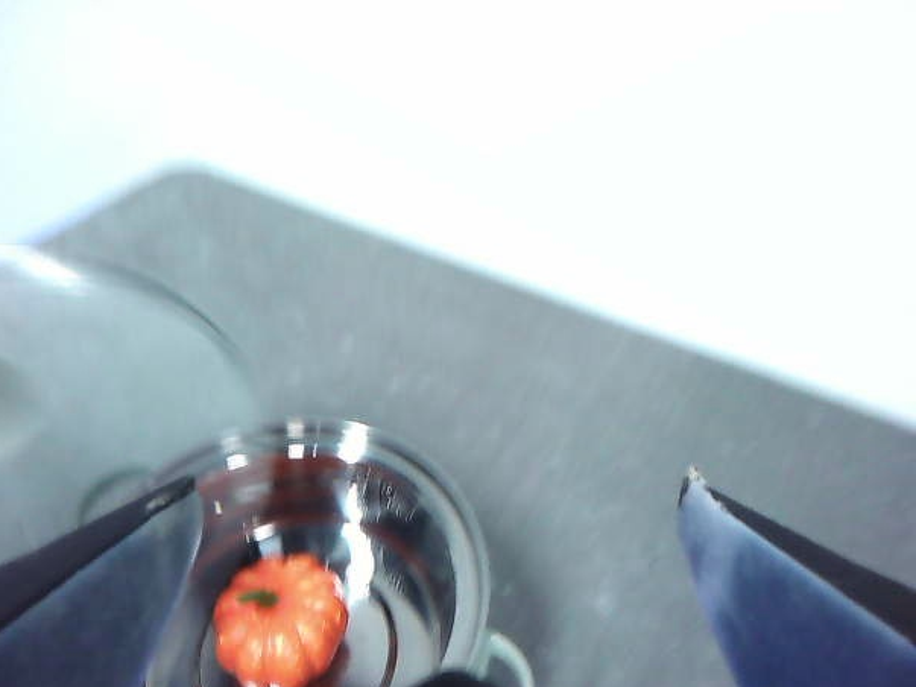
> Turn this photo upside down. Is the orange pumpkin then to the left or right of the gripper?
right
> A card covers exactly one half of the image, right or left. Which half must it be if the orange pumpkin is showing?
right
